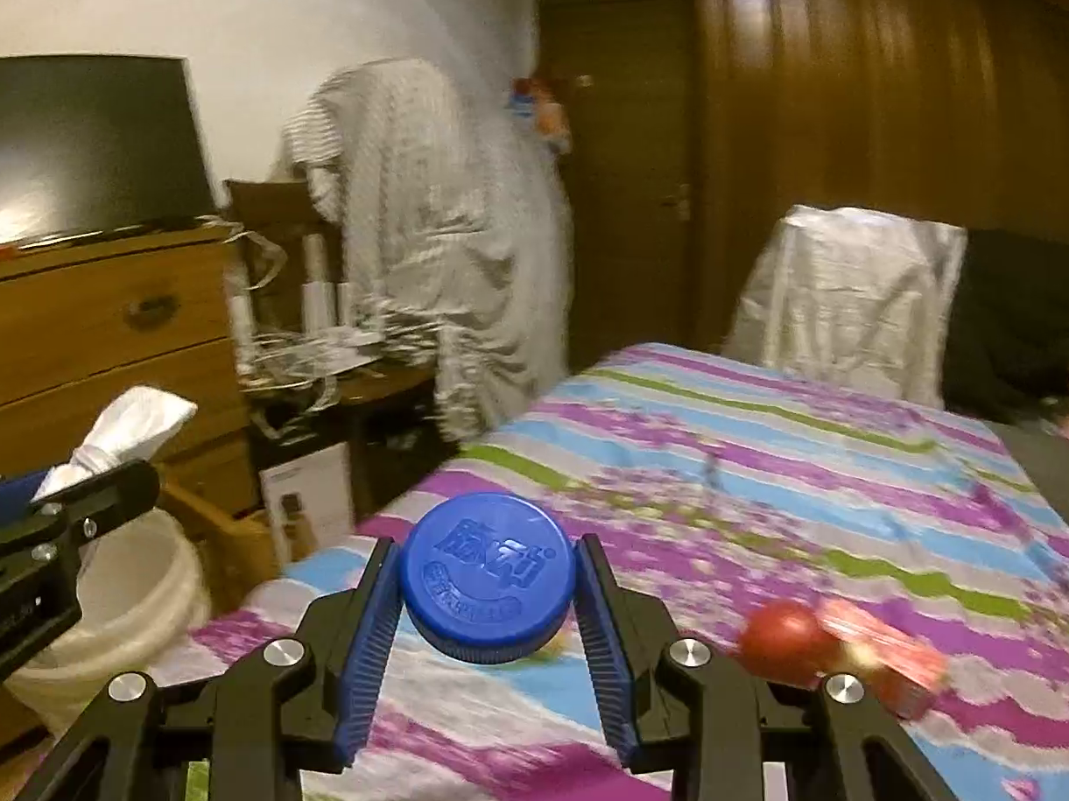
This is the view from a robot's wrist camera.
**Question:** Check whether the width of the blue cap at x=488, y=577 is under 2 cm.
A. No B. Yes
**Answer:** A

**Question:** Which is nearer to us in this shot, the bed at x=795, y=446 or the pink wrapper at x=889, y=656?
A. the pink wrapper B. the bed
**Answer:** A

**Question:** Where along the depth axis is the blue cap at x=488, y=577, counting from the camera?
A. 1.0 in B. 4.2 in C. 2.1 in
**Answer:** B

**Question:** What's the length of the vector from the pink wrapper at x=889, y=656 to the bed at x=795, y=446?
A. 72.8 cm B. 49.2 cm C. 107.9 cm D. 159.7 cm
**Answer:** B

